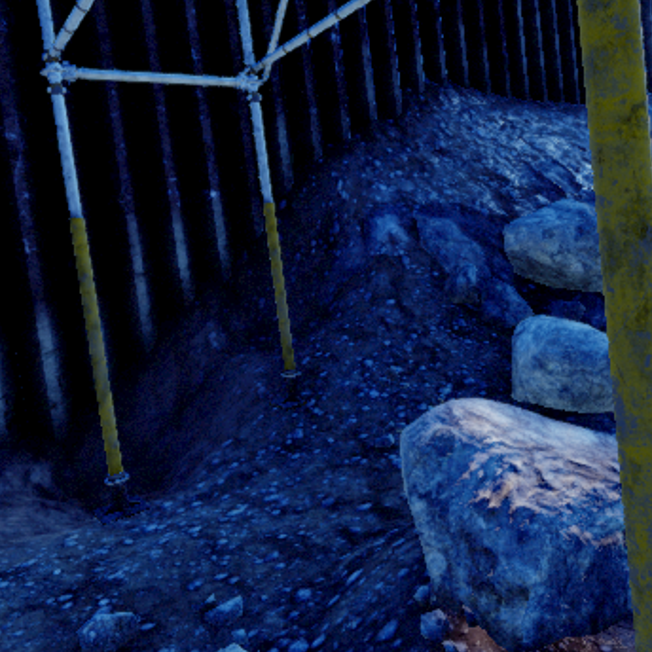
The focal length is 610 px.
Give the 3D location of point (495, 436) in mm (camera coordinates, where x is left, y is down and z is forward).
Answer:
(-652, 412, 2314)

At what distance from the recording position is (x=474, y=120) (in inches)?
337

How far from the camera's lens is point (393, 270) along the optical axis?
651 cm

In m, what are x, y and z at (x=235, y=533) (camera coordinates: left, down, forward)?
(0.52, 1.20, 3.72)

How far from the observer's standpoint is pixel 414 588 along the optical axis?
2.34 metres

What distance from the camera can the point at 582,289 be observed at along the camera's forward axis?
5913 millimetres

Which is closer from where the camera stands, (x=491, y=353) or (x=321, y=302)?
(x=491, y=353)

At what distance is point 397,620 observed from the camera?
224 cm

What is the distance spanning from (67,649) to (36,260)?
421cm

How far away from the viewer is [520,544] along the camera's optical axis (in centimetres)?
199

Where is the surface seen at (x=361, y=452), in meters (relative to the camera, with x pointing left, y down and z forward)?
(-0.27, 0.89, 4.46)

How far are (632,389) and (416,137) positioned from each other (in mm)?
7746

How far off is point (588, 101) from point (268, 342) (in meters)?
5.73

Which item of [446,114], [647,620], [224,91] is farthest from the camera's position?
[446,114]

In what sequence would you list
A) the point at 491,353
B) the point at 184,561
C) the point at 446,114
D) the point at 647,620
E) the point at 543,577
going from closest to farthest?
1. the point at 647,620
2. the point at 543,577
3. the point at 184,561
4. the point at 491,353
5. the point at 446,114

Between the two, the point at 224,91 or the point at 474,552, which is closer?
the point at 474,552

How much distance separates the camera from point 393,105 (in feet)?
27.9

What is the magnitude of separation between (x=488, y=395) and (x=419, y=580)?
2.66 m

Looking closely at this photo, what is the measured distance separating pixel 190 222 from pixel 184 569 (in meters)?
4.55

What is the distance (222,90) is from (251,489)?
195 inches

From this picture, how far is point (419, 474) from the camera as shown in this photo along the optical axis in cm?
233

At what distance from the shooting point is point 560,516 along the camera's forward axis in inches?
77.3

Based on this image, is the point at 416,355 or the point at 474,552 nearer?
the point at 474,552
